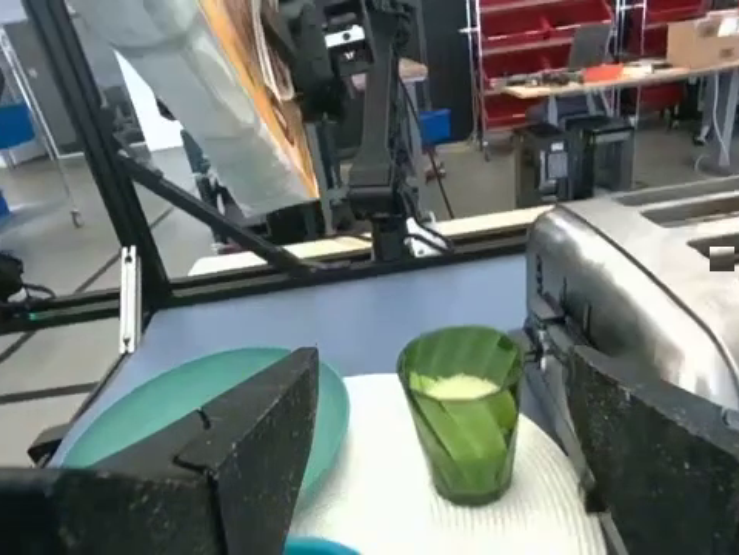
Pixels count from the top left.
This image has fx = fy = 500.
1. What's the depth to the small yellow-green cup at (464, 407)?
30.9 cm
2. Which is closer to where the photo was taken from, the spot at (721, 424) or the spot at (687, 228)?
the spot at (721, 424)
3. What's the as-the-crow-flies distance from the small yellow-green cup at (464, 407) to the spot at (185, 307)?
55.7 cm
4. So how far away from us is the spot at (616, 68) in this picture?
294.9 cm
5. Using depth, how far is the spot at (727, 523) from the spot at (433, 415)?
26.9 cm
6. Compute the depth of the spot at (433, 415) in camera coordinates.
32.2 cm
7. What's the z-distance of the spot at (185, 307) from the camera?
75.5 cm
8. Measure the straight-line distance from the spot at (721, 424) to the spot at (687, 228).
27.9 cm
